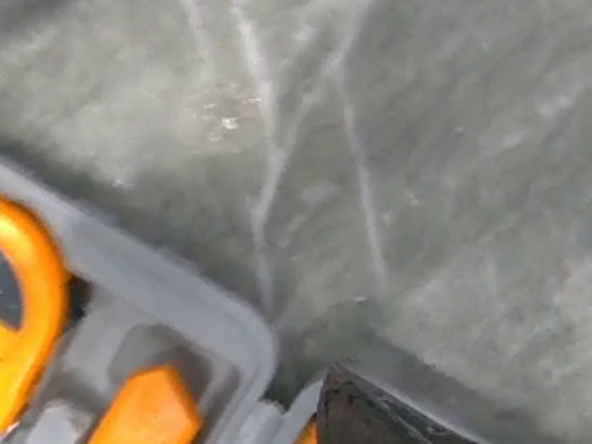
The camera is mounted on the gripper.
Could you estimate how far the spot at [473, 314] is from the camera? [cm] Maybe 22.7 centimetres.
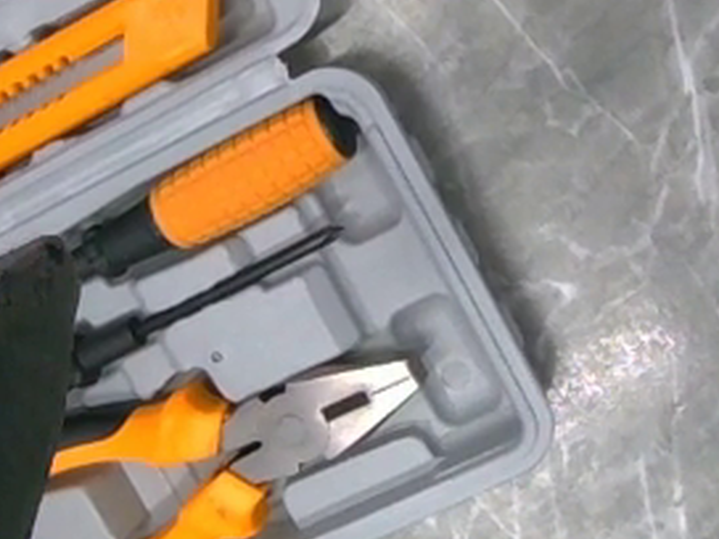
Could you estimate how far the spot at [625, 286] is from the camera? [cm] Maybe 31.4 centimetres.
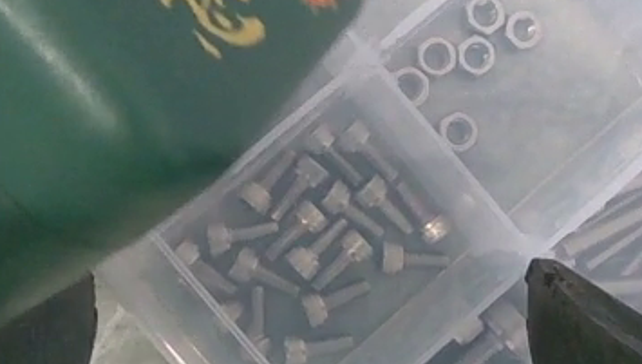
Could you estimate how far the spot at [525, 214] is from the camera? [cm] Maybe 19.7 centimetres.
